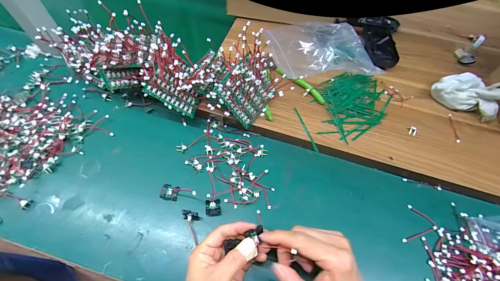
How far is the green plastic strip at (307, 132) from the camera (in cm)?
39.2
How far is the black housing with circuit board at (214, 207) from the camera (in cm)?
34.4
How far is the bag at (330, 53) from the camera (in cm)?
45.4
